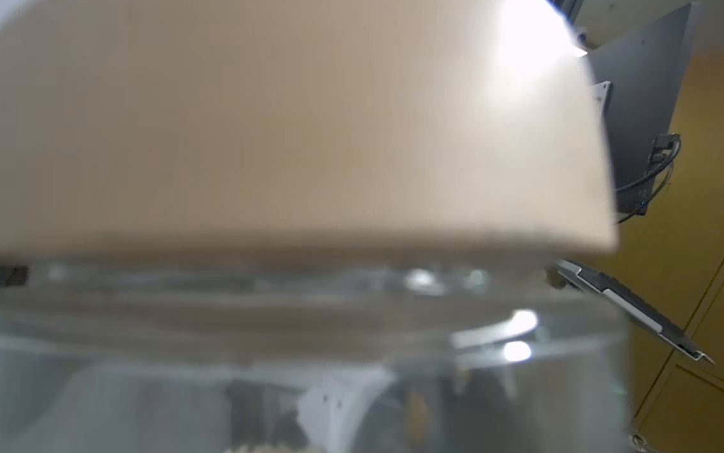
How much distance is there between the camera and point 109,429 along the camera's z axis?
58 mm

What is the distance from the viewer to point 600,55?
737mm

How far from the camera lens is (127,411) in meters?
0.06

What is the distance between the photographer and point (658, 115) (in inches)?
23.37

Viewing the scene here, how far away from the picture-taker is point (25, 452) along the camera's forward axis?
59mm

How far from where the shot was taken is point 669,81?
588 millimetres

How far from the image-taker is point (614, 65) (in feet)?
2.29
